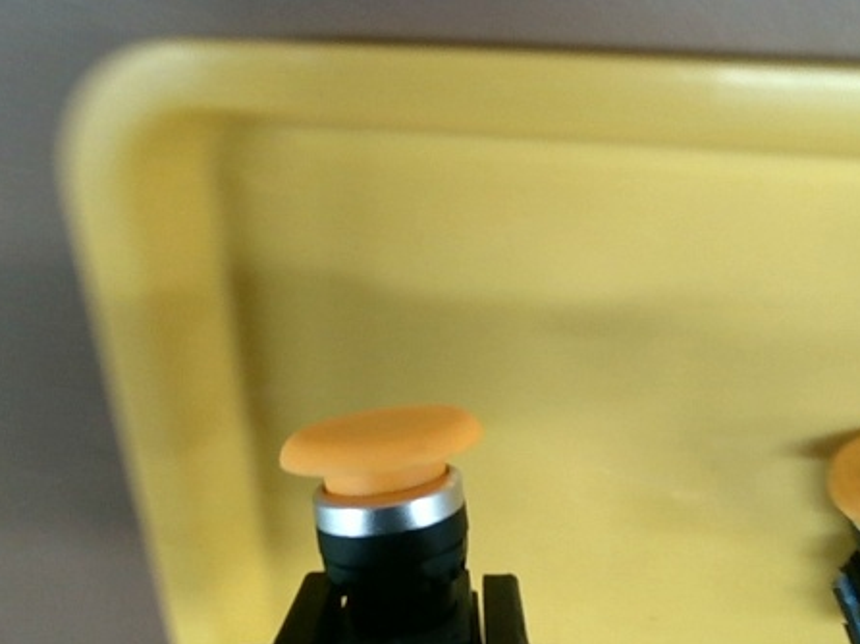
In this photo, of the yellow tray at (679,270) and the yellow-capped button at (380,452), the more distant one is the yellow tray.
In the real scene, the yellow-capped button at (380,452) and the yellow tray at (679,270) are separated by 0.101 m, point to point.
